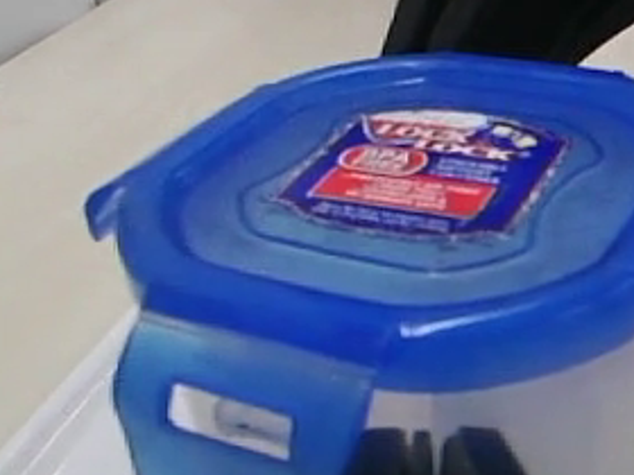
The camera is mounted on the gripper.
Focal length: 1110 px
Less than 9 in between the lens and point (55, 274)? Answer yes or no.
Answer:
no
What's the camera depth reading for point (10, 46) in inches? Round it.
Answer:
30 in
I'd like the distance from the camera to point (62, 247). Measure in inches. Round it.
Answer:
21 in
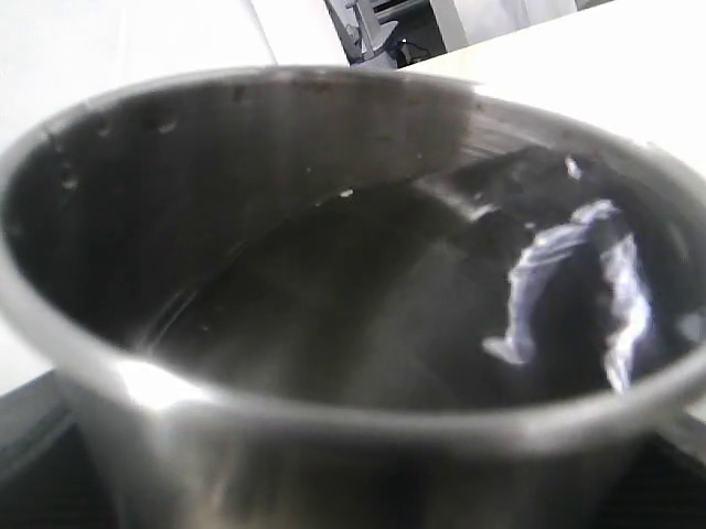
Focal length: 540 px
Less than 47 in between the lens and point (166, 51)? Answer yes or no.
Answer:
yes
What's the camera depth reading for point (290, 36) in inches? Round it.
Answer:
31 in
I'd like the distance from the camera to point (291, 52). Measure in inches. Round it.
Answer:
31 in
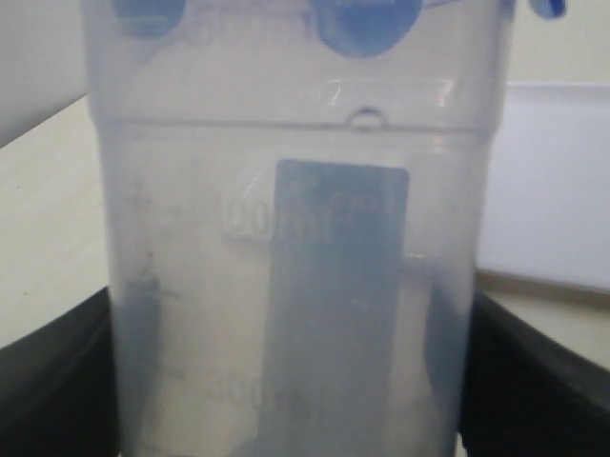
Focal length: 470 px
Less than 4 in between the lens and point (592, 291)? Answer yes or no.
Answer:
no
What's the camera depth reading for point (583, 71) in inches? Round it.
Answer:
14 in
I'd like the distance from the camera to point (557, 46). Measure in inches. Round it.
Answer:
15 in
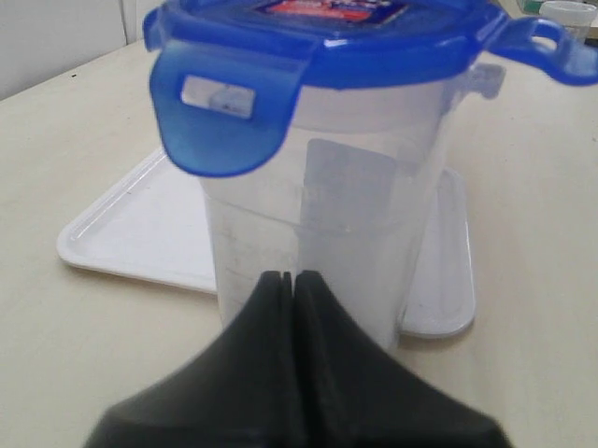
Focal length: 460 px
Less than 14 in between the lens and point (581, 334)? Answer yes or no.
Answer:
yes
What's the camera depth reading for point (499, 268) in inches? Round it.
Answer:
12 in
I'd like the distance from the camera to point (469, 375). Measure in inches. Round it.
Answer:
9 in
